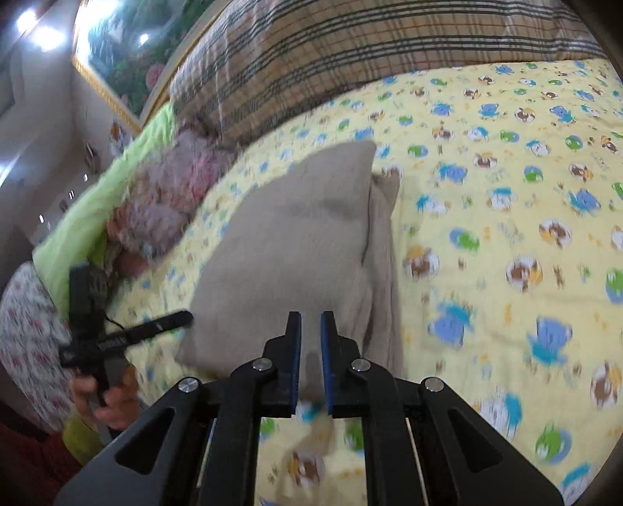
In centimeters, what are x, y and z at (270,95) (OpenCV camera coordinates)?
(-9.3, -39.6, 48.5)

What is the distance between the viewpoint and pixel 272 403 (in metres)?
0.064

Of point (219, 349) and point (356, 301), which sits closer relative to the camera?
point (356, 301)

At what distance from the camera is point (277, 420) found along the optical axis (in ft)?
0.543

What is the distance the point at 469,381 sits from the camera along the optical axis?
115 millimetres

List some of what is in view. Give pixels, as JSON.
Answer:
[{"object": "lime-green cloth", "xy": [98, 206]}]

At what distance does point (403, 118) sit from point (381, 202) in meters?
0.207

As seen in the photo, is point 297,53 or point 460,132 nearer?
point 460,132

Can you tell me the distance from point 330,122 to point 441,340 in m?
0.412

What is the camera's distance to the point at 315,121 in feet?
1.442

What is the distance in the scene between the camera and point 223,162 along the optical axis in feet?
2.128

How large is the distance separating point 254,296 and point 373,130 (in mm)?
299

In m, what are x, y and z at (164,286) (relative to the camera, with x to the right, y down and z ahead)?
(-0.331, 0.064, 0.477)

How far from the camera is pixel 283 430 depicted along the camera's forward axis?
0.157 m

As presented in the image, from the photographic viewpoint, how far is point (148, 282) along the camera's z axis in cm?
54.3

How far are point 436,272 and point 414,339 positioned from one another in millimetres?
59

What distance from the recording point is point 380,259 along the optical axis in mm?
169
